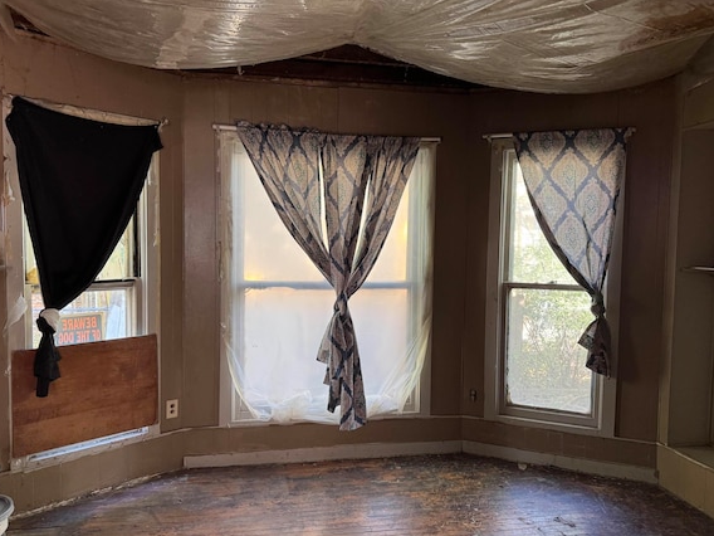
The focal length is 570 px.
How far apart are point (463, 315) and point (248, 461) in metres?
1.75

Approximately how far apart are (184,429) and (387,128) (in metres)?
2.37

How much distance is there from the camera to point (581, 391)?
12.1ft

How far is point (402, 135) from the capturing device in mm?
3853

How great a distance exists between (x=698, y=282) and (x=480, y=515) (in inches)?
74.1

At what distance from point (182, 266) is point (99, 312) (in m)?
0.55

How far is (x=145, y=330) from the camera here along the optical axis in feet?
11.3

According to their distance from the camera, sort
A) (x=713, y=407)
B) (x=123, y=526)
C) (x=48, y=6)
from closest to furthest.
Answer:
(x=48, y=6)
(x=123, y=526)
(x=713, y=407)

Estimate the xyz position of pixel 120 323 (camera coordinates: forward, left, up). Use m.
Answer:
(3.39, 1.41, -0.33)

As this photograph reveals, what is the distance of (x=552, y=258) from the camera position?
12.2ft

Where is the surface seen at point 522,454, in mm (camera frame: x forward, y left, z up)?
(3820, -1117, -1262)

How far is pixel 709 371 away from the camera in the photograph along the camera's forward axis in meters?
3.40

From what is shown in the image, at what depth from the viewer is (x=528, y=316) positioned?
3788 mm

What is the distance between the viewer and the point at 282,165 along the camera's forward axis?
3.59 meters

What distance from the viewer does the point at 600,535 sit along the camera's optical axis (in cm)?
286

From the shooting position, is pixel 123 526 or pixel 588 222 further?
pixel 588 222

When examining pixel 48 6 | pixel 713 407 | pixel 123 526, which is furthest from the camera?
pixel 713 407

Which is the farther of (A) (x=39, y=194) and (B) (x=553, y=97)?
(B) (x=553, y=97)

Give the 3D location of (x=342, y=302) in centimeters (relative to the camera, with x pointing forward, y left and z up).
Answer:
(362, 9, -22)

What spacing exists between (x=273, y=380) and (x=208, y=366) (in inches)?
16.8

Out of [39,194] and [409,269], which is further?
[409,269]

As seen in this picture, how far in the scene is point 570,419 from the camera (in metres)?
3.69

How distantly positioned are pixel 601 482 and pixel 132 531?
2725 mm
